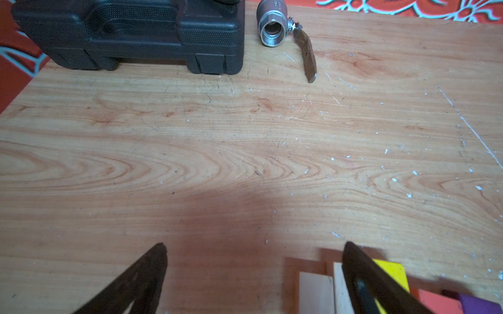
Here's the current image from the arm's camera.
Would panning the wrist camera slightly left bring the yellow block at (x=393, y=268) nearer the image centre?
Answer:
no
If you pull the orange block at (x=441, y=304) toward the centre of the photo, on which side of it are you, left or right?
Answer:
left
